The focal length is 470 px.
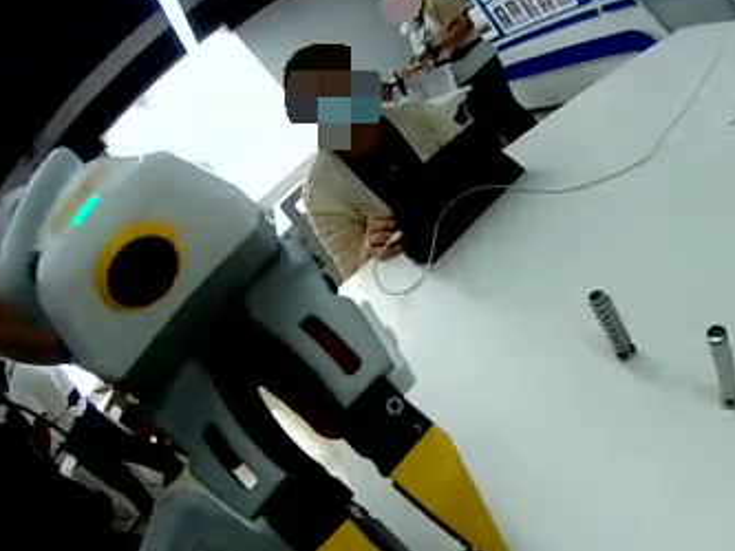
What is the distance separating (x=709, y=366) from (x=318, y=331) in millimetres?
240

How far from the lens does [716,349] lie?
18.1 cm

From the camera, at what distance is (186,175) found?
121 millimetres

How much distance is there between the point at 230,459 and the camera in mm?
141

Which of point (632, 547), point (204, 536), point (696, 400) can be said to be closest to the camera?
point (632, 547)

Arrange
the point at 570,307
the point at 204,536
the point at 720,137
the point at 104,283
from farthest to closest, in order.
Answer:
the point at 720,137, the point at 570,307, the point at 204,536, the point at 104,283

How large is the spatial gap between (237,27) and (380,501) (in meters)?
4.78

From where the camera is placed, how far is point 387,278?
725mm

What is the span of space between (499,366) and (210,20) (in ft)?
15.75

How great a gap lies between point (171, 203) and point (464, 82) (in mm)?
2464

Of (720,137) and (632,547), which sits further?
(720,137)

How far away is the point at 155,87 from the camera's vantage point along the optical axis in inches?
156.85

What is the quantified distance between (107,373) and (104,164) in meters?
0.06

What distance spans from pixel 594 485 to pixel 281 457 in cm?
19.2

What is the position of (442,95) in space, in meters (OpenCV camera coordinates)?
(0.366, -1.000, 2.413)

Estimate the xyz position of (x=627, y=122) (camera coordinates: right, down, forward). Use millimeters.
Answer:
(373, -249, 597)

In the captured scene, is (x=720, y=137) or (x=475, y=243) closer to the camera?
(x=720, y=137)

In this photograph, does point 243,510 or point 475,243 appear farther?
point 475,243

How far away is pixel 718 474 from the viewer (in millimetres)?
173

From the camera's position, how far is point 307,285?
0.16m

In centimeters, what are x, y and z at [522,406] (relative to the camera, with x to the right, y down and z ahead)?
(11.3, 9.6, 32.0)

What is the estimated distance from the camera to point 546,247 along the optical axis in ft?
1.55

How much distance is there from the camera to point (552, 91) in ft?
11.00
